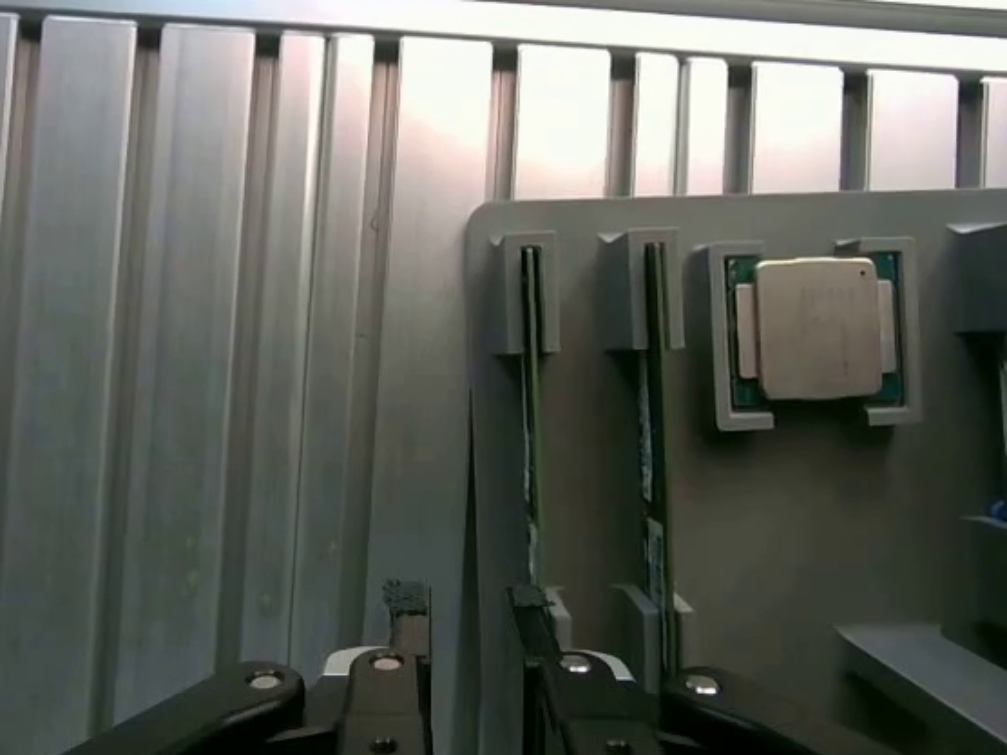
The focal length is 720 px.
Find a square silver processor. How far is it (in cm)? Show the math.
Location: (817, 305)
Opposite edges: (815, 257), (821, 398)
Apparent size = sqrt((821 - 815)^2 + (398 - 257)^2) = 141 px
Real size ≈ 4.3 cm
Depth = focal length * real size / apparent size = 720 * 4.3 / 141 = 22.0 cm
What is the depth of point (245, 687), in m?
0.10
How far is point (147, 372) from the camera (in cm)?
22.8
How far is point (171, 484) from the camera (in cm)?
22.7
